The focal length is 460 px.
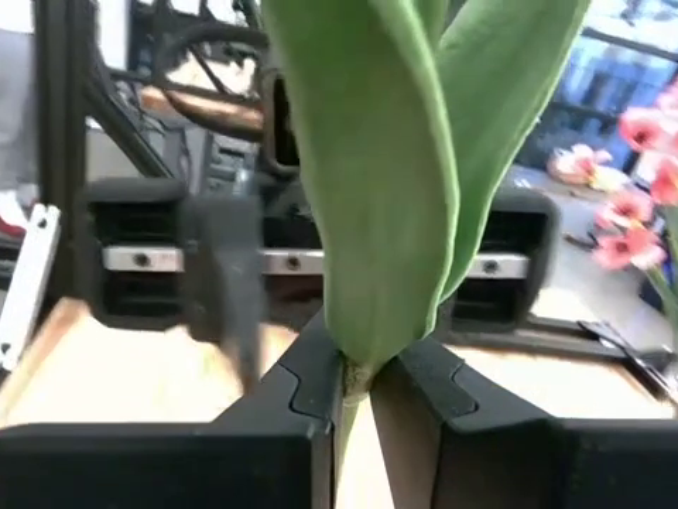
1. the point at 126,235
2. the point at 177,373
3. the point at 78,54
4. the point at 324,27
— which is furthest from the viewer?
the point at 177,373

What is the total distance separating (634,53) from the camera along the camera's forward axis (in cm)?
425.3

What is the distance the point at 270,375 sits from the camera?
0.071m

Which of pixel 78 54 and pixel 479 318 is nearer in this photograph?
pixel 479 318

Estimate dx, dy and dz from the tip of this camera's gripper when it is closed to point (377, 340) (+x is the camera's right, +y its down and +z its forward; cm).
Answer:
(0.1, -0.1, -2.3)

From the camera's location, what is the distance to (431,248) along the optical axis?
7.8 centimetres

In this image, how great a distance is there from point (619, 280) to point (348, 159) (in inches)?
146.87

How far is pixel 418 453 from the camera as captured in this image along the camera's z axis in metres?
0.069

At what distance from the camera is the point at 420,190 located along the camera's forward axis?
0.074m

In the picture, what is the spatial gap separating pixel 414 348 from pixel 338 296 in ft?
0.053

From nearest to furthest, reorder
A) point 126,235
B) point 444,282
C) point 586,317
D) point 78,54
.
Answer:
1. point 444,282
2. point 126,235
3. point 78,54
4. point 586,317

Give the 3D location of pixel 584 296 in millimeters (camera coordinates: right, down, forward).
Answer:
(1496, 254, 2865)

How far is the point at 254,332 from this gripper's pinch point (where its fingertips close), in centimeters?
3.4

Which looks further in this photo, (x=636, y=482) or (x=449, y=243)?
(x=449, y=243)

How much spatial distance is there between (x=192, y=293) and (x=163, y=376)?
11.59 inches

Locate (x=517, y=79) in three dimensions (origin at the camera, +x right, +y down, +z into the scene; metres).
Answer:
(0.030, -0.029, 0.078)

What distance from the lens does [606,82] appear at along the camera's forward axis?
4391 mm

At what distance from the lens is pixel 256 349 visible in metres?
0.123

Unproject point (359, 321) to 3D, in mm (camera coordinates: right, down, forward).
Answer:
(4, 12, 84)

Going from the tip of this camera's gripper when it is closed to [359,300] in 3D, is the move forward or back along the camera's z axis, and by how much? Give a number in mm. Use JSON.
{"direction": "back", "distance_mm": 27}

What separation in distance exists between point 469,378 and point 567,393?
571mm

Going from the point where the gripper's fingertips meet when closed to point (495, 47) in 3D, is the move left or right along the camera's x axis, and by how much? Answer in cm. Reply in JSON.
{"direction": "right", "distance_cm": 2.0}

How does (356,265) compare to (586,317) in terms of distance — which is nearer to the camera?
(356,265)

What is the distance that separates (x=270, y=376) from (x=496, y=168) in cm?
5.2

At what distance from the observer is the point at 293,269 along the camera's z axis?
184 millimetres

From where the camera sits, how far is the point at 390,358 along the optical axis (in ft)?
0.268

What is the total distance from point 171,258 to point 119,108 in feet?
0.974
